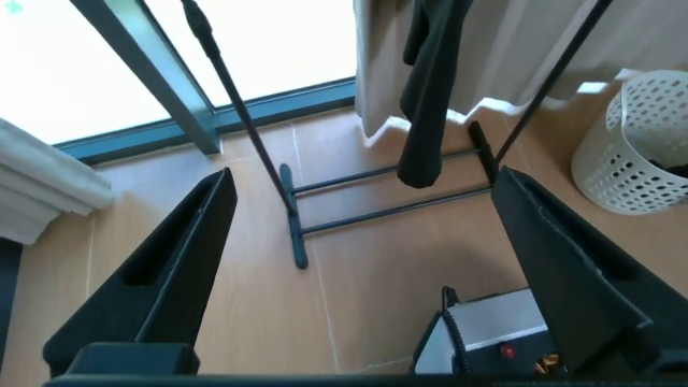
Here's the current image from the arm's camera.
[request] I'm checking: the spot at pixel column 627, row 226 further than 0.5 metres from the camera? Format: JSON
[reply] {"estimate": true}
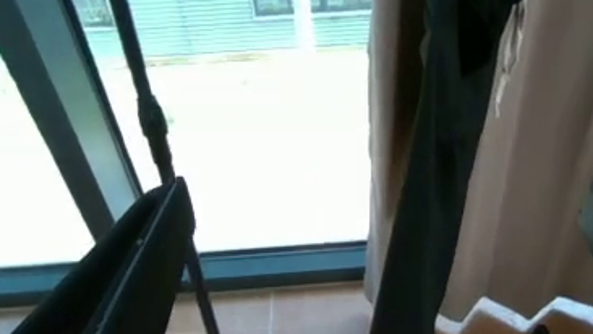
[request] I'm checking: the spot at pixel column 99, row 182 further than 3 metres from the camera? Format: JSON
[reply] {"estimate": false}
